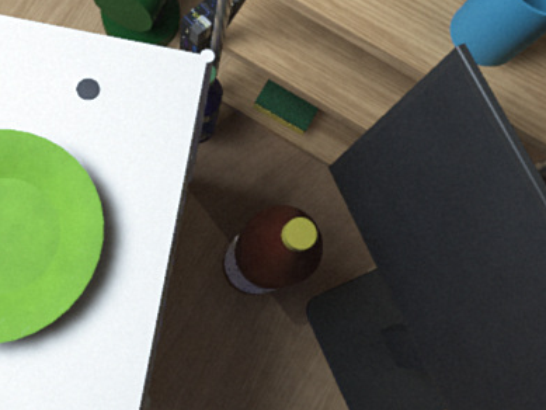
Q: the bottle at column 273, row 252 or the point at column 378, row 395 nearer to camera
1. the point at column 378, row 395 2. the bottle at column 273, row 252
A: 2.
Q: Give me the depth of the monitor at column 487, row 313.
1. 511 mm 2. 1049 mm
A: 1.
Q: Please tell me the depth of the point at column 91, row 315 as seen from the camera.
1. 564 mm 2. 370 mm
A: 2.
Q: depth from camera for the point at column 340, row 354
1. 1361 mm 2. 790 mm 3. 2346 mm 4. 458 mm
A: 2.
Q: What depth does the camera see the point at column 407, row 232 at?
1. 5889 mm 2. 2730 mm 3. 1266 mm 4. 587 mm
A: 4.
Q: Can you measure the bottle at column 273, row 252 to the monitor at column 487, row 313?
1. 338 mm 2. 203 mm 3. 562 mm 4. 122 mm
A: 2.
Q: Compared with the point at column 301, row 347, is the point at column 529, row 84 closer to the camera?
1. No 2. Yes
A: 2.
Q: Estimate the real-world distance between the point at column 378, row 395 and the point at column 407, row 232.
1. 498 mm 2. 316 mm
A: 2.
